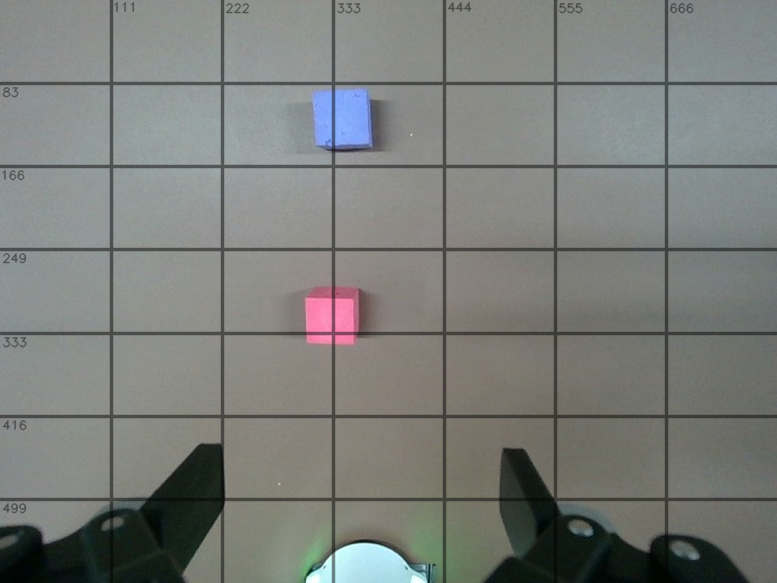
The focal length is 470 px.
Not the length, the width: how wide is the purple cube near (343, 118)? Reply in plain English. Best guess: 0.064m.
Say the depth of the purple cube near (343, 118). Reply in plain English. About 0.524m.
